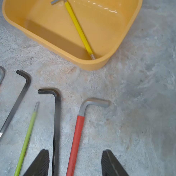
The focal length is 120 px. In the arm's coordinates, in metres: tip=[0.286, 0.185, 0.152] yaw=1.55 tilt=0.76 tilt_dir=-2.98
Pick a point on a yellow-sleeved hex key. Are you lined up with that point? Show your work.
Yellow-sleeved hex key: at (77, 27)
Spot straight below the gripper: (89, 134)
Gap right in the picture ≈ -0.019 m
Gap up in the picture ≈ 0.213 m
Picture right, in the arm's axes = (cos(yaw), sin(yaw)) = (cos(1.55), sin(1.55)) = (0.021, 1.000)
Picture up, in the arm's axes = (-sin(yaw), cos(yaw)) = (-1.000, 0.021)
Move = gap right × picture right + gap up × picture up = -0.019 × (0.021, 1.000) + 0.213 × (-1.000, 0.021) = (-0.213, -0.015) m
New position = tip + move = (0.286, 0.185) + (-0.213, -0.015) = (0.073, 0.170) m
Distance to move = √((-0.213)² + (-0.015)²) = 0.214 m
Lined up (within 0.02 m)? 0.214 ≥ 0.02, so no
